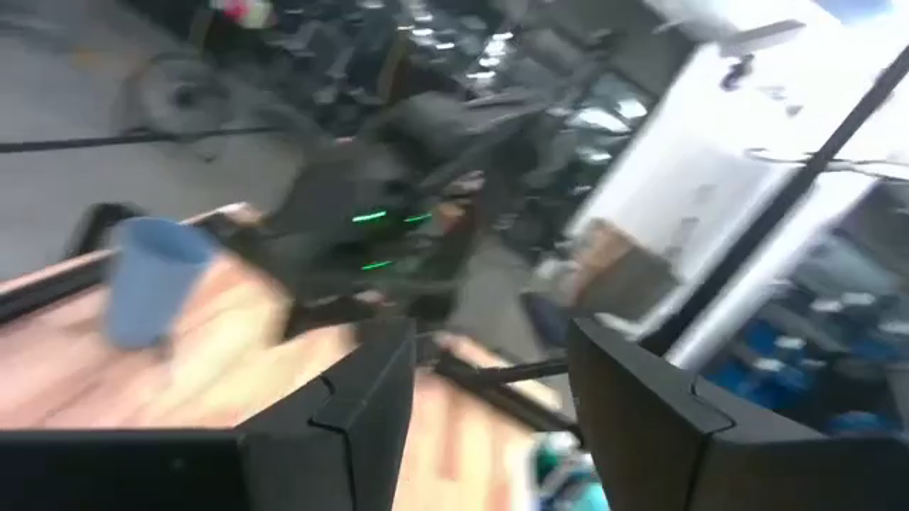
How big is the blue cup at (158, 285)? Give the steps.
True size: about 13.4 cm
Opposite edges: (149, 345), (169, 220)
Apparent size = sqrt((169 - 149)^2 + (345 - 220)^2) = 127 px
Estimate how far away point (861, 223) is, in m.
3.934
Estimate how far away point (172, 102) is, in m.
2.763
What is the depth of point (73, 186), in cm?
201.6
